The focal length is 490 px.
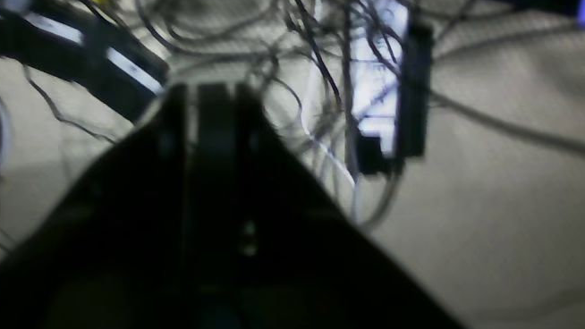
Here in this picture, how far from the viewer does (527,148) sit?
824mm

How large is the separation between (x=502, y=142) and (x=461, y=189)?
0.313ft

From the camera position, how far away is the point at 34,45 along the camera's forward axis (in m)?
0.637

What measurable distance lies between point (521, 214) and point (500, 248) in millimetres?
70

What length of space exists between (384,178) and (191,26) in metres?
0.390

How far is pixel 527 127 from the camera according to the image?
2.657ft

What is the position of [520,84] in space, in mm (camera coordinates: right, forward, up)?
(329, 779, 120)

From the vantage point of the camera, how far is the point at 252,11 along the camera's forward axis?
67.6 cm

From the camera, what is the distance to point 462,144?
0.817 metres

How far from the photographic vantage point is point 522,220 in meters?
0.875

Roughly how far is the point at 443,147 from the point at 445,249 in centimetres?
18.9

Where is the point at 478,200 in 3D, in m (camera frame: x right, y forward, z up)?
(0.296, 0.859, -0.058)

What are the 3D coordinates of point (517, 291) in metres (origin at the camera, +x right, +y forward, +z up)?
(0.380, 0.925, -0.218)

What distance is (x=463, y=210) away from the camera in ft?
2.835

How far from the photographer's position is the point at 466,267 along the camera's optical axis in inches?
35.65

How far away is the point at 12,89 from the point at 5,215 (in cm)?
22.5

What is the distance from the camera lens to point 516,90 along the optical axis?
2.570 ft

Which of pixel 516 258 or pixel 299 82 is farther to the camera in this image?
pixel 516 258
